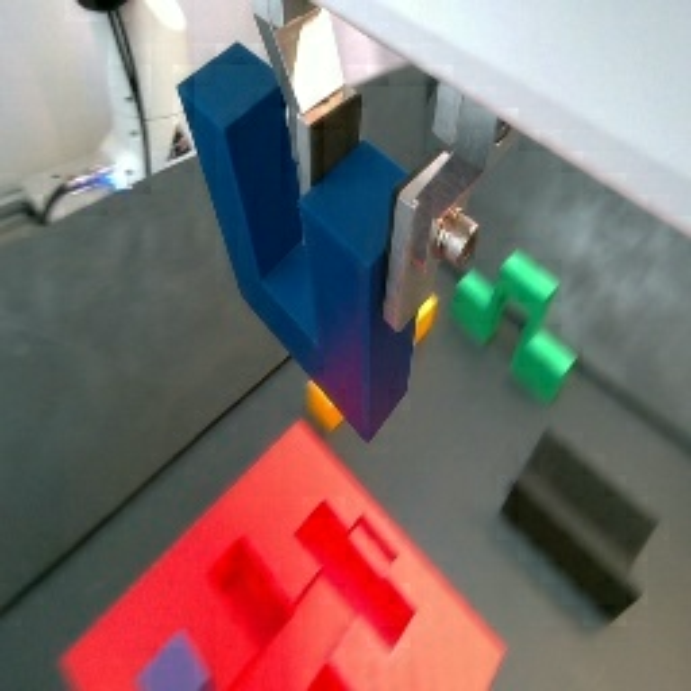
Relative to the camera, the point at (662, 263) sits at a depth of 53.8 cm.
The z-distance from the camera to the point at (287, 273) is 20.4 cm.
Taking depth into account, the point at (287, 273) and the point at (508, 354) are 45.5 cm apart.
As the crow flies, the point at (25, 225) to the point at (538, 468) is 78.0 cm.
Between the point at (508, 354) and the point at (465, 476), the one that lies farther from the camera is the point at (508, 354).
The point at (25, 225) and the point at (538, 468) differ in depth, and the closer of them is the point at (538, 468).
The depth at the point at (481, 252) is 64.5 cm.
